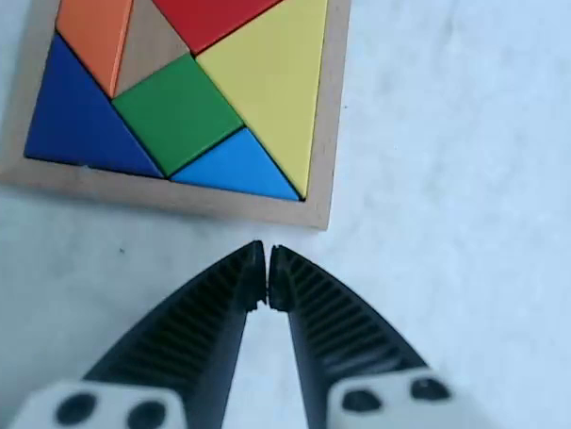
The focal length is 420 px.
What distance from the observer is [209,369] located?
0.282ft

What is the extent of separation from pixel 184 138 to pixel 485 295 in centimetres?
13.2

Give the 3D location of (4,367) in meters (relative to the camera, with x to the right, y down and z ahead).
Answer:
(-0.097, 0.053, 0.150)

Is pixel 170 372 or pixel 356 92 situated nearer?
pixel 170 372

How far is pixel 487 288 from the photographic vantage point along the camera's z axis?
16.6cm

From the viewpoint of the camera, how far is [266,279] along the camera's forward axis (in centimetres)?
12.5

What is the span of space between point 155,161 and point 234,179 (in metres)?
0.030

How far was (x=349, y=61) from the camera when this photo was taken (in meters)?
0.176

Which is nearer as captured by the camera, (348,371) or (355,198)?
(348,371)

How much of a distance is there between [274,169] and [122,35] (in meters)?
0.079

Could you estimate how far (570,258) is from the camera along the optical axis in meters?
0.171

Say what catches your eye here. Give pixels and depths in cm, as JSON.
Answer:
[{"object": "green square", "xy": [175, 110], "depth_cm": 16.3}, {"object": "tray", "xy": [189, 201], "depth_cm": 16.2}, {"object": "dark-blue triangle", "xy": [75, 124], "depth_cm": 16.1}, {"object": "yellow triangle", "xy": [269, 78], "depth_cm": 16.8}, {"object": "small tan triangle", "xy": [148, 51], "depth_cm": 16.7}, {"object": "light-blue triangle", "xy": [236, 165], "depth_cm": 16.1}]

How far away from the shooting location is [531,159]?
0.582 ft

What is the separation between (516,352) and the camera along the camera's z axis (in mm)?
163

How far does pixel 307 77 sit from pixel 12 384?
0.506ft

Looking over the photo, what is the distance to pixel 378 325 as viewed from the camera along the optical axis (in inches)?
3.78

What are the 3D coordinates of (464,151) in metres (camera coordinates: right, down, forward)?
(0.075, -0.027, 0.176)
